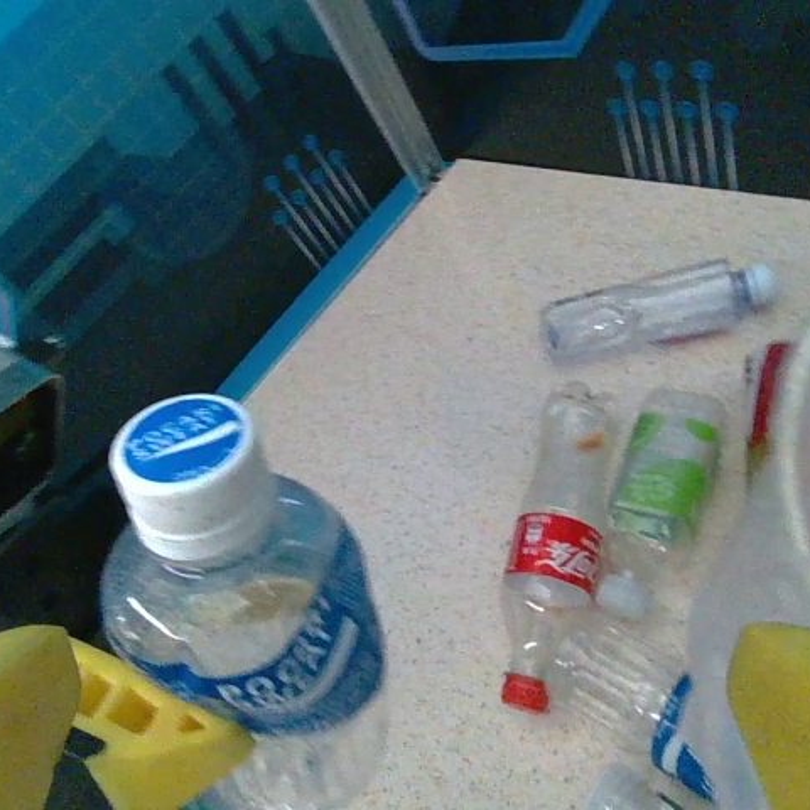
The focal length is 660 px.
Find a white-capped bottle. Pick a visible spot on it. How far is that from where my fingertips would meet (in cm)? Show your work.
Where the fingertips would meet: pixel (400, 657), depth ≈ 9.3 cm
White-capped bottle: pixel (685, 302), depth ≈ 53.1 cm
Forward = object depth − fingertip depth = 53.1 − 9.3 = 43.8 cm
Right of the fingertips ≈ 23.7 cm
Down from the fingertips ≈ -12.3 cm
Total distance = √(forward² + right² + down²) = √(43.8² + 23.7² + (-12.3)²) = 51.3 cm
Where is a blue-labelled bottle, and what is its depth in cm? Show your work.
Pixel: (237, 598)
Edges: (109, 638), (364, 576)
Apparent size = √((364 − 109)² + (638 − 576)²) = 262 px
True size ≈ 6.2 cm
Depth = focal length × true size ÷ apparent size = 660 × 6.2 ÷ 262 = 15.6 cm
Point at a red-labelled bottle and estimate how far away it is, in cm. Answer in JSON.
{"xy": [554, 556], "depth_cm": 44.5}
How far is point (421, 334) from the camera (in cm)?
72.0
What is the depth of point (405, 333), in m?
0.733
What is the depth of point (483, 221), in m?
0.779
